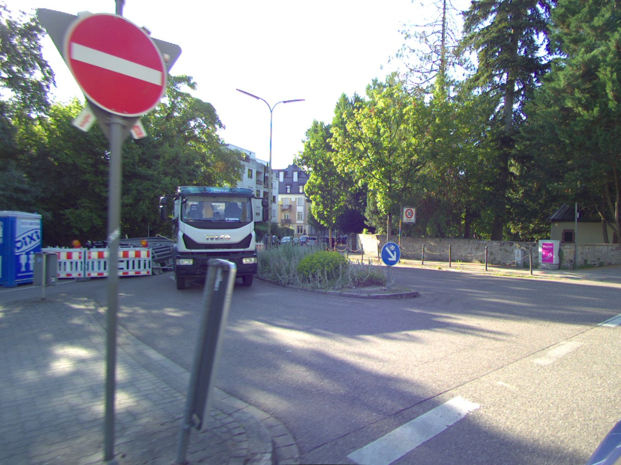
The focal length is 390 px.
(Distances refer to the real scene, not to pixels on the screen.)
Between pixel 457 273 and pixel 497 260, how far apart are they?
5738mm

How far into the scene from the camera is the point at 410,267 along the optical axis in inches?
730

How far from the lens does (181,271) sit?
10249 mm

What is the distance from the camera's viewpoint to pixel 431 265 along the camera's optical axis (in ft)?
61.9

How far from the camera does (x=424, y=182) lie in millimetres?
20696

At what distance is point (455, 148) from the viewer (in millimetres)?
19754

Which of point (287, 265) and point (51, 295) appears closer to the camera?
point (51, 295)

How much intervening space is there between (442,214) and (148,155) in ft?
56.6

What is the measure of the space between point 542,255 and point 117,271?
1756 cm

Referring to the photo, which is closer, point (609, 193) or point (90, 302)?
point (90, 302)

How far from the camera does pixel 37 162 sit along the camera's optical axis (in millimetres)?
18414

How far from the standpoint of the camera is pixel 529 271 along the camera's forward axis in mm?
15745

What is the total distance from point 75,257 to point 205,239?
6512 millimetres

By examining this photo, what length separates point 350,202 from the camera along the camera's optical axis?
43560 mm

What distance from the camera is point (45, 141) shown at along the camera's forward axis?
60.4 ft

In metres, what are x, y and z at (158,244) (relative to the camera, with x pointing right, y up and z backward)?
(-6.79, -0.52, -17.54)

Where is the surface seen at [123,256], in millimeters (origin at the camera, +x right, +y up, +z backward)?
(-6790, -828, -14270)

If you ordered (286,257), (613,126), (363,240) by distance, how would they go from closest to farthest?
(286,257) < (613,126) < (363,240)

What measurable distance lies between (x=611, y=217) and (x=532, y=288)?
14553 millimetres

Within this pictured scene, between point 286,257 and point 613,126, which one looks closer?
point 286,257

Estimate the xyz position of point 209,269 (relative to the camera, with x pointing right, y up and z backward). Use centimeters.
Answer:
(-275, -98, -1062)

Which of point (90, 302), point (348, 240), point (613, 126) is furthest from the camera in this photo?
point (348, 240)

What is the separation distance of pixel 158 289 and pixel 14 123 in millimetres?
13580
